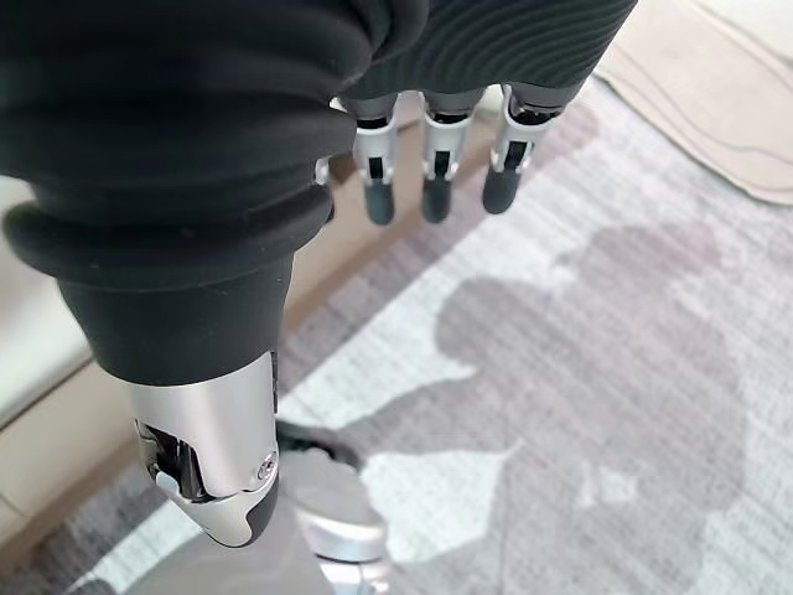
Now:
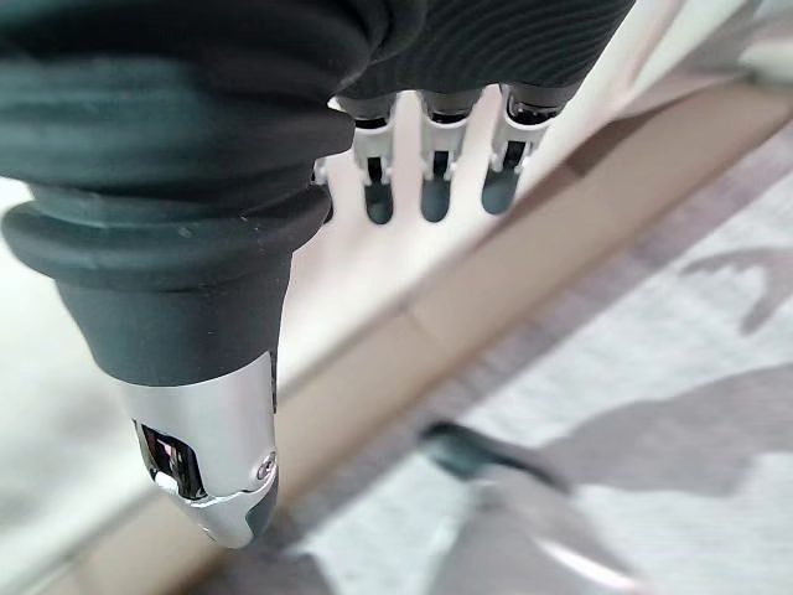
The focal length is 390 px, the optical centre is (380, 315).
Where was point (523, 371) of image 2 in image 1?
[327, 357]
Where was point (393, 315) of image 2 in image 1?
hidden
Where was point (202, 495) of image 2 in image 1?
on the gripper
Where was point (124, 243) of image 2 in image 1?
on the gripper
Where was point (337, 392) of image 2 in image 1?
[94, 397]
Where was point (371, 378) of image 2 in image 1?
hidden
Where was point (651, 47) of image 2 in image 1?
hidden
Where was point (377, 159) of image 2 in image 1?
on the gripper
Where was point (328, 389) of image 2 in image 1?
[83, 395]
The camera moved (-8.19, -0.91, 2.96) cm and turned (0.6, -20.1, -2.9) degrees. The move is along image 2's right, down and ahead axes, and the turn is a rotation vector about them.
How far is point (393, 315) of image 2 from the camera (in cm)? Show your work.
Same point in image 1: hidden, so can't triangulate
Estimated depth ≈ 39.8 cm
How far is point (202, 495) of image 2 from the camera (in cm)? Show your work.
Same point in image 1: it moves with the camera, so can't triangulate
Estimated depth ≈ 7.7 cm
